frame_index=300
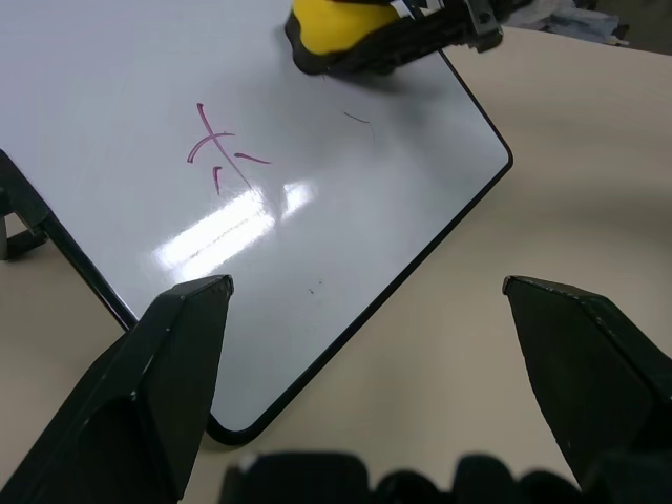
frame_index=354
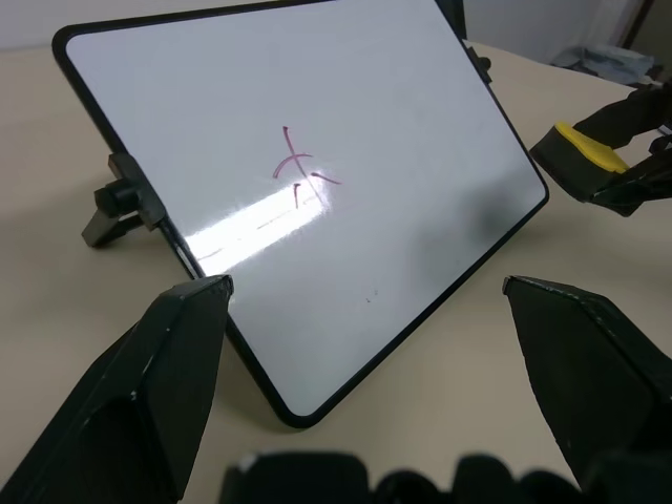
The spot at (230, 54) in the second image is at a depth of twenty centimetres.
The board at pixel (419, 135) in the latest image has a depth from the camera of twenty-six centimetres.
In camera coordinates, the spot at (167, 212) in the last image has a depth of seventeen centimetres.
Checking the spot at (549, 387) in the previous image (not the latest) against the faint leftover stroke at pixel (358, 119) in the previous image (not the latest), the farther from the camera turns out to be the faint leftover stroke at pixel (358, 119) in the previous image (not the latest).
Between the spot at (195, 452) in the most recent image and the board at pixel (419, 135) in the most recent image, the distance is twenty-three centimetres.
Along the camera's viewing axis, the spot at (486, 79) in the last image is thirty-two centimetres out.
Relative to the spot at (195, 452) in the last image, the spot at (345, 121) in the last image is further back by fifteen centimetres.
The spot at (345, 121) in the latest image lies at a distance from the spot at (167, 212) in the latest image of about eleven centimetres.
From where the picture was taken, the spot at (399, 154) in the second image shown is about twenty-five centimetres away.
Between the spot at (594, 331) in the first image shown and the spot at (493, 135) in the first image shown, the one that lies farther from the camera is the spot at (493, 135) in the first image shown.
